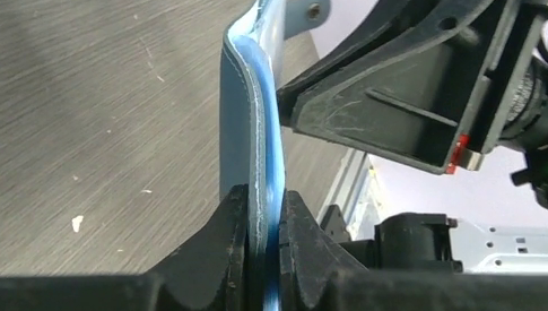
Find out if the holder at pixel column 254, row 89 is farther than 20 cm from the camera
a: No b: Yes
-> a: No
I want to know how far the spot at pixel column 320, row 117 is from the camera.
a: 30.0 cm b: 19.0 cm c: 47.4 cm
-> b: 19.0 cm
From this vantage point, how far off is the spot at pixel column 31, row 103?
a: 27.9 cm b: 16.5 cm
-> a: 27.9 cm
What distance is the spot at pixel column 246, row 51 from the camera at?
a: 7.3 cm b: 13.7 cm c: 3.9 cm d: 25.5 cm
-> b: 13.7 cm
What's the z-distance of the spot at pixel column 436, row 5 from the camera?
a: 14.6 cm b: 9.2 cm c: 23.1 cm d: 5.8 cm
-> c: 23.1 cm
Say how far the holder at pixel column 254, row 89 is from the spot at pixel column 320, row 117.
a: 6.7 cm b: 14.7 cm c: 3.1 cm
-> a: 6.7 cm
